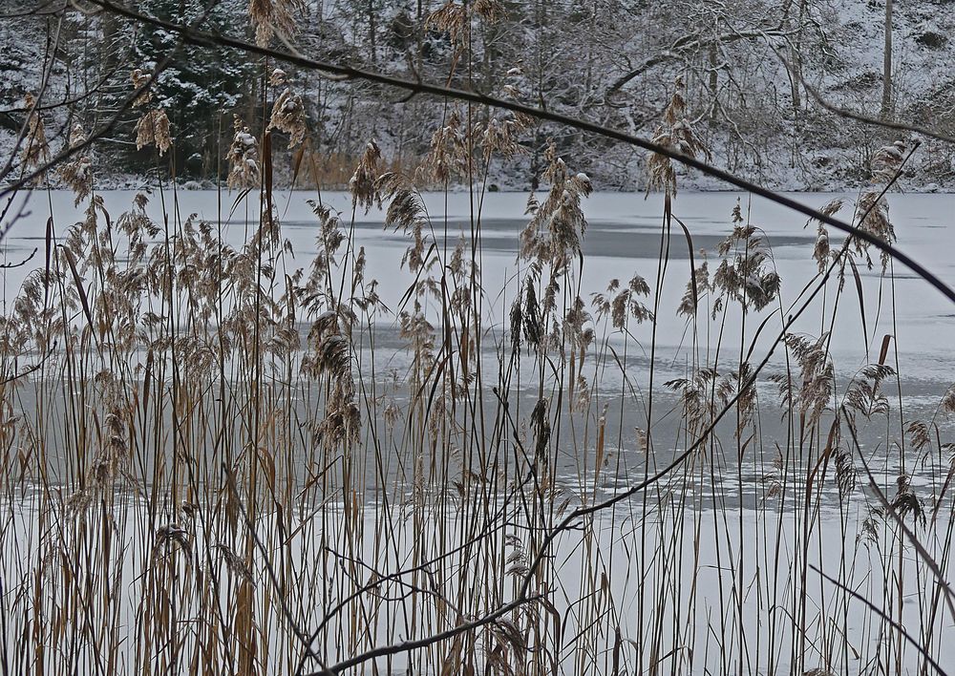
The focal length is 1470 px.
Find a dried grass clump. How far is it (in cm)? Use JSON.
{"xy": [556, 217], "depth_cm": 308.4}
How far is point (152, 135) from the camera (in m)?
3.34
